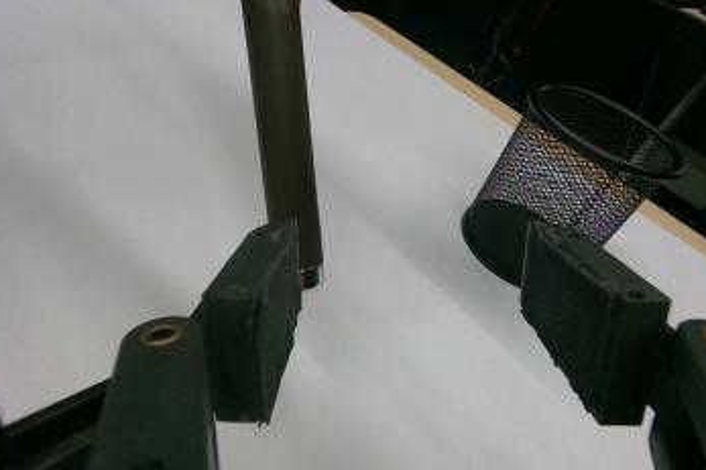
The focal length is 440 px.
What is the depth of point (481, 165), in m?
0.372
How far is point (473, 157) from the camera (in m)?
0.377
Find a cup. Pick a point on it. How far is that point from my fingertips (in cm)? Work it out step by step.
Where the fingertips would meet: pixel (408, 259), depth ≈ 11.2 cm
Cup: pixel (584, 161), depth ≈ 21.6 cm
Forward = object depth − fingertip depth = 21.6 − 11.2 = 10.4 cm
Right of the fingertips ≈ 9.5 cm
Down from the fingertips ≈ -4.0 cm
Straight-line distance = √(forward² + right² + down²) = √(10.4² + 9.5² + (-4.0)²) = 14.6 cm
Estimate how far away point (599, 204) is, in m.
0.230
